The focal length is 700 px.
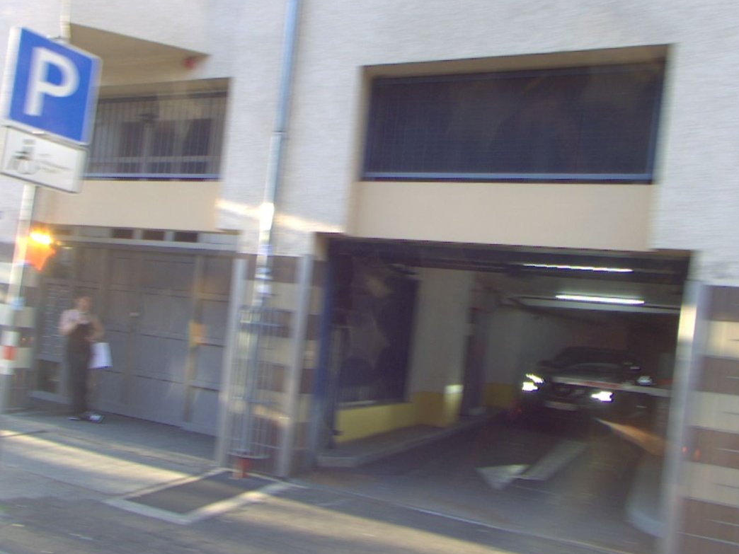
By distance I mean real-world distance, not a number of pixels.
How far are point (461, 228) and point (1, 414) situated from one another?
588 cm

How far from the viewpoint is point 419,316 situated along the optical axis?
1067 centimetres

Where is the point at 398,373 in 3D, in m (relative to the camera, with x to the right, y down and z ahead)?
(0.41, 1.37, 10.14)

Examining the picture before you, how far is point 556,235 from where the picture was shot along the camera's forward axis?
5959 millimetres

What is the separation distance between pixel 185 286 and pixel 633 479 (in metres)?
6.17

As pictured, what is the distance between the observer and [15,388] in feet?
27.0

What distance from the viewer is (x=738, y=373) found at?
5.15 metres

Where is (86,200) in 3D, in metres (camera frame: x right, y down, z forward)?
(-2.89, -0.75, 7.03)

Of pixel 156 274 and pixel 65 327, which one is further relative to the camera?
pixel 156 274

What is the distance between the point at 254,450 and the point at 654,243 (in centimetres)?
386

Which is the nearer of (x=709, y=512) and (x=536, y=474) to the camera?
(x=709, y=512)

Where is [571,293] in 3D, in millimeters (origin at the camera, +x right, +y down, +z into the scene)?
(3741, 326, 13317)

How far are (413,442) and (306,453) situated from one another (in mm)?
2693

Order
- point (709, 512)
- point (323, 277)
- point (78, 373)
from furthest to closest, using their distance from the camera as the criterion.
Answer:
1. point (78, 373)
2. point (323, 277)
3. point (709, 512)

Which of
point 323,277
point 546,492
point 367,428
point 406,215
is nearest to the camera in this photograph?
point 406,215

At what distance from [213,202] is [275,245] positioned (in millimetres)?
1039

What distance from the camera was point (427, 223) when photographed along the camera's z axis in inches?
250

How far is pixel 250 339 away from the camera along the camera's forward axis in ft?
21.6

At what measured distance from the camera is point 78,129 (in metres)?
4.84

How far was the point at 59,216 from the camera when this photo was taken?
819 cm

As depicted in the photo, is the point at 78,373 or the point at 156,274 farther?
the point at 156,274

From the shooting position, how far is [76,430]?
7764 mm

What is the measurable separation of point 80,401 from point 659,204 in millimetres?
6609
